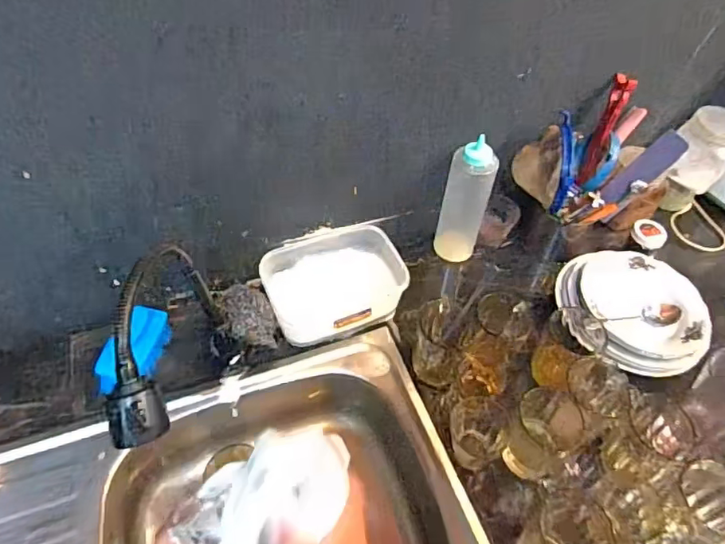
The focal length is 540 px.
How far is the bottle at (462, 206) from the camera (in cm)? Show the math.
Edge pixels: (484, 134), (449, 262)
Real span ≈ 21.0 cm
Span in the image = √((484 − 449)² + (262 − 134)²) = 133 px
Distance from the camera = focal length × real span / span in the image = 540 × 21.0 / 133 = 85.3 cm
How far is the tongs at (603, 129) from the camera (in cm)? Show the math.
Edge pixels: (627, 76), (578, 186)
Real span ≈ 19.0 cm
Span in the image = √((627 − 578)² + (186 − 76)²) = 120 px
Distance from the camera = focal length × real span / span in the image = 540 × 19.0 / 120 = 85.5 cm
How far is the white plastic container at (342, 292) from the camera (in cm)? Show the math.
Edge pixels: (272, 308), (403, 260)
Real span ≈ 21.0 cm
Span in the image = √((403 − 272)² + (308 − 260)²) = 140 px
Distance from the camera = focal length × real span / span in the image = 540 × 21.0 / 140 = 81.0 cm
